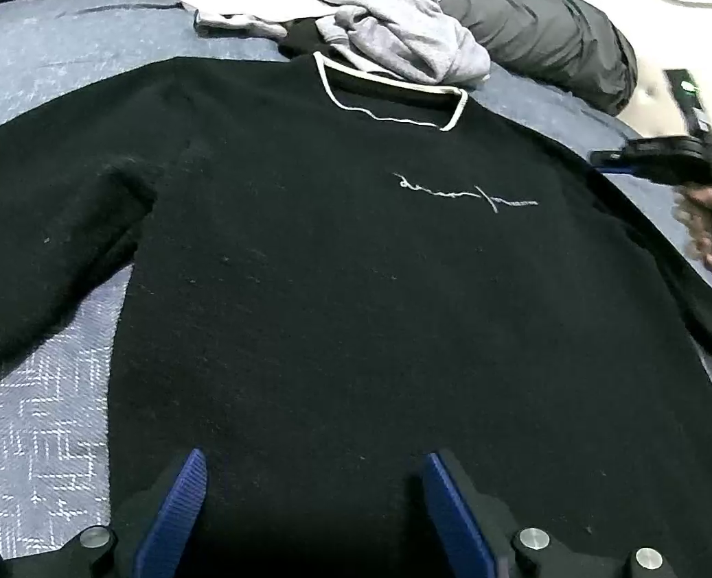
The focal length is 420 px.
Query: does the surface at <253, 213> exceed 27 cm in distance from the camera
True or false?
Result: false
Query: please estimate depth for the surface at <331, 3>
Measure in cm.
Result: 51.3 cm
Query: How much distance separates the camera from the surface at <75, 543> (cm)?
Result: 5.6 cm
